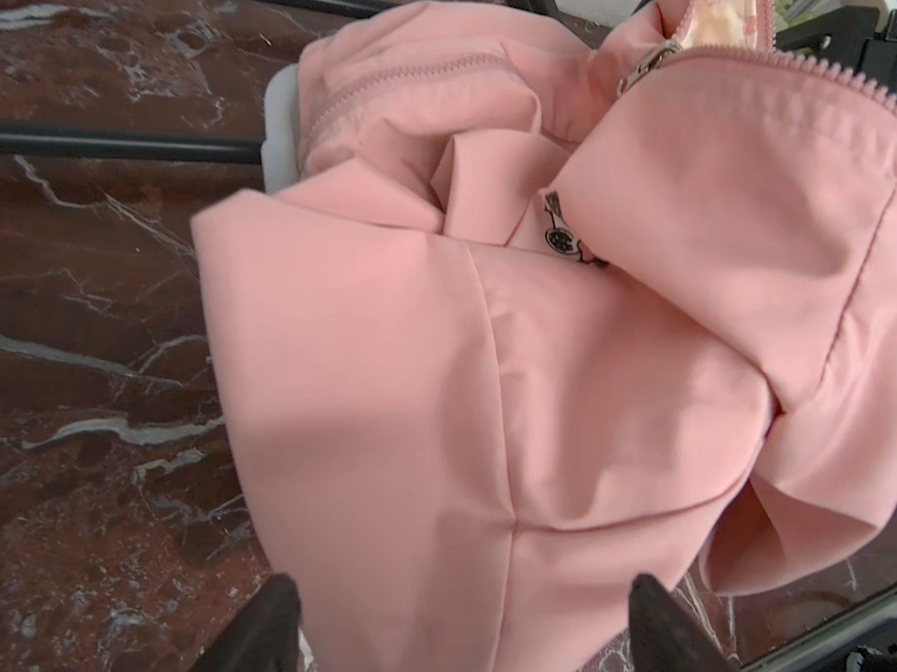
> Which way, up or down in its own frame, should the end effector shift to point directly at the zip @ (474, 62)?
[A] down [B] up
[B] up
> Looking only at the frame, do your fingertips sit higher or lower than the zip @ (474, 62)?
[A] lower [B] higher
[A] lower
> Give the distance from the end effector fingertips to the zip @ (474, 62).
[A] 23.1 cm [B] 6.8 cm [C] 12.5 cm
[A] 23.1 cm
